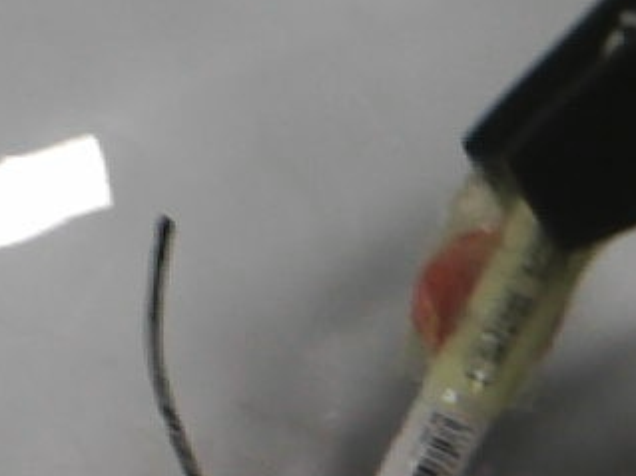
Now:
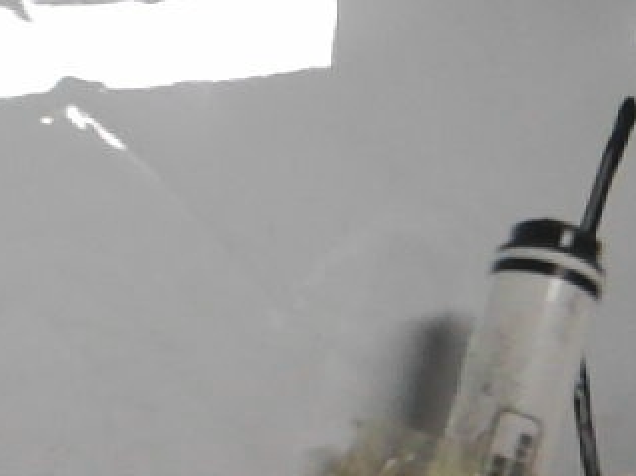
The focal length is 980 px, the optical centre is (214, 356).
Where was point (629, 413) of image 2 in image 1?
[214, 441]
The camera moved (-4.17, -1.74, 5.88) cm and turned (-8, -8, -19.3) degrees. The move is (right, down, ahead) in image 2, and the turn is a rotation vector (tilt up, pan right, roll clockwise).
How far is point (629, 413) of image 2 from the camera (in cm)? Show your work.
Match in image 1: (214, 441)
Lens distortion: small
Without the rotation = (214, 441) rotated by (8, 8, 19.3) degrees = (344, 325)
Parallax in x = 344 − 629 = -285 px
Pixels from centre = 344 − 214 = 130 px
Depth = (focal length × move right − pixels from centre × move ahead) / parallax = (980 × (-4.17) − 130 × 5.88) / (-285) = (-4086.6 − 764.4) / (-285) = -4851 / (-285) = 17.0 cm
